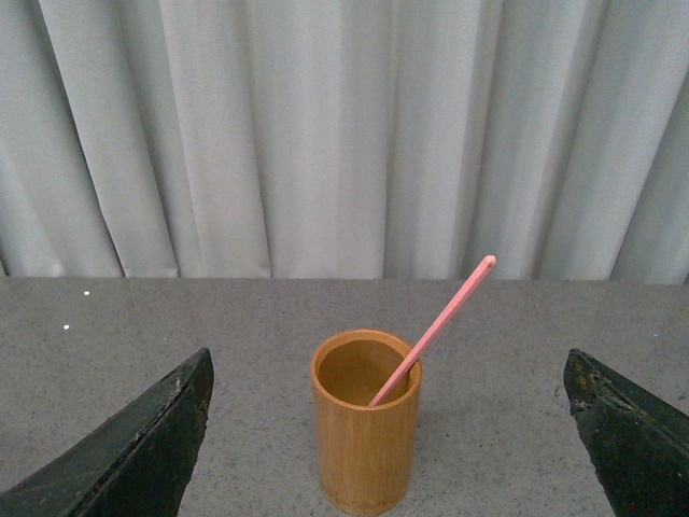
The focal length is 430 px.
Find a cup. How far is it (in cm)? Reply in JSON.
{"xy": [364, 444], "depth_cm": 29.2}
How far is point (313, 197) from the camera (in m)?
0.590
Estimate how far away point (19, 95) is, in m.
0.511
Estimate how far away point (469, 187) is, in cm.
60.6
